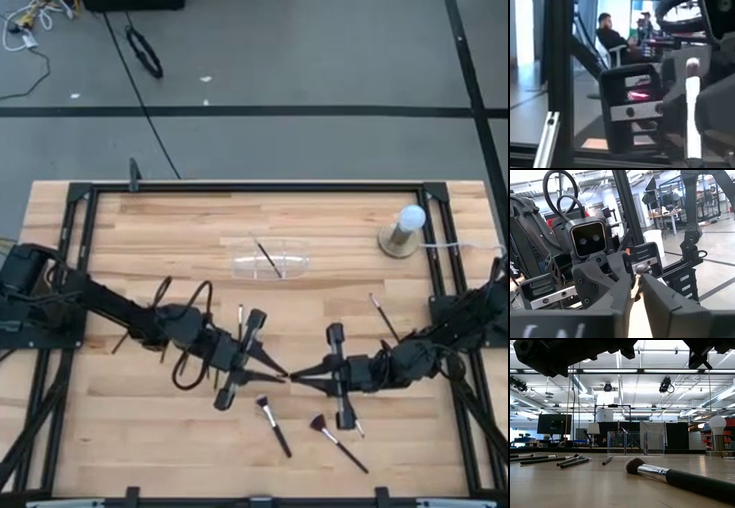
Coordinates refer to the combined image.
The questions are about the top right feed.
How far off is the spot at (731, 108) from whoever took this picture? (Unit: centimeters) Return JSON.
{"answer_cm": 13.7}

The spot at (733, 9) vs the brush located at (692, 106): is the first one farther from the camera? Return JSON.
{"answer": true}

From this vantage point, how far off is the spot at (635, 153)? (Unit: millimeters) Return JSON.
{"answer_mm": 235}

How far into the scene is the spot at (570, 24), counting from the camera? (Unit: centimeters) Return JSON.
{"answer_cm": 58.6}

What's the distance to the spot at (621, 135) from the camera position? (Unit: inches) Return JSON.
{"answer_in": 9.4}

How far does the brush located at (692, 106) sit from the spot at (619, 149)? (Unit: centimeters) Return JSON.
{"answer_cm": 11.4}

